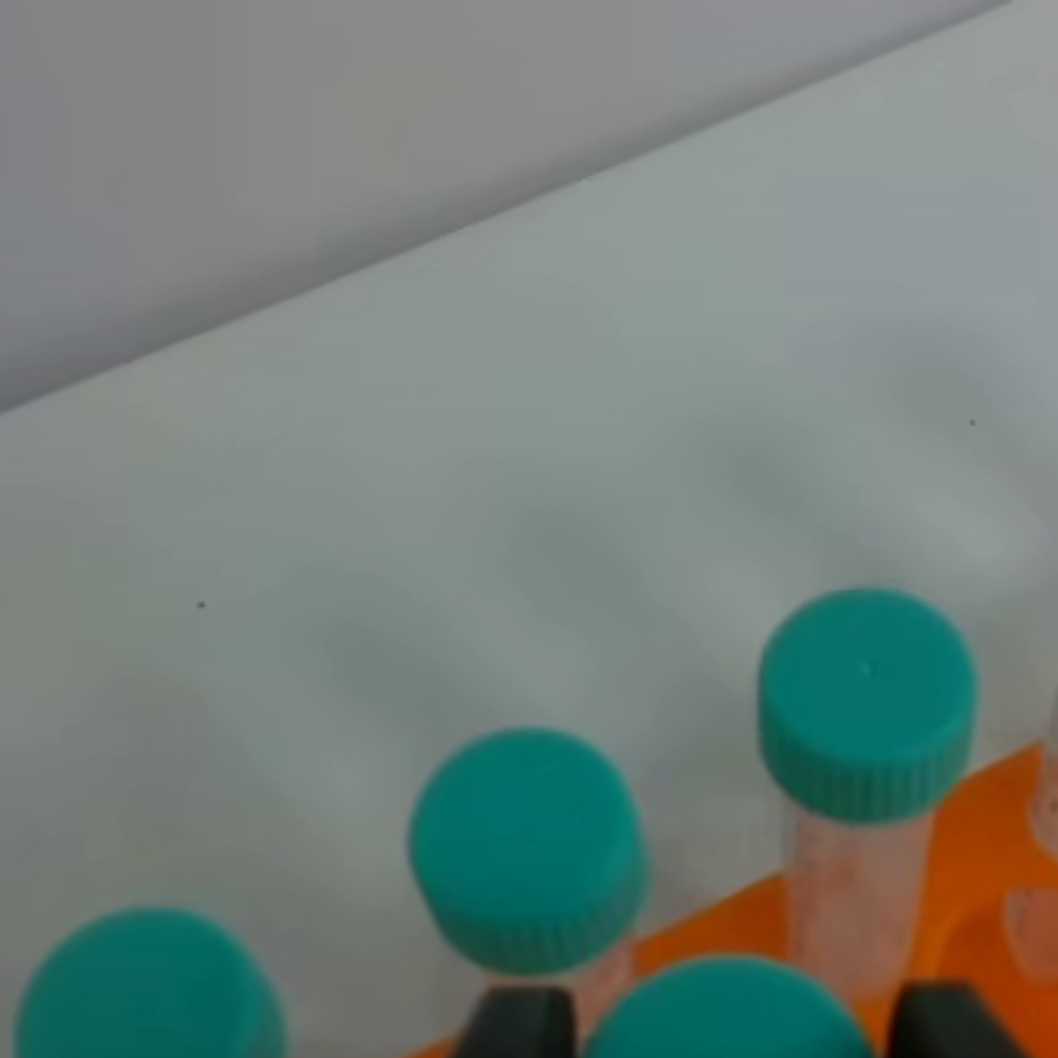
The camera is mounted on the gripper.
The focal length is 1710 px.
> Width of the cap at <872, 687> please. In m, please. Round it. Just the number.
0.02
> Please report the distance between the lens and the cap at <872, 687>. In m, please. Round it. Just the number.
0.15
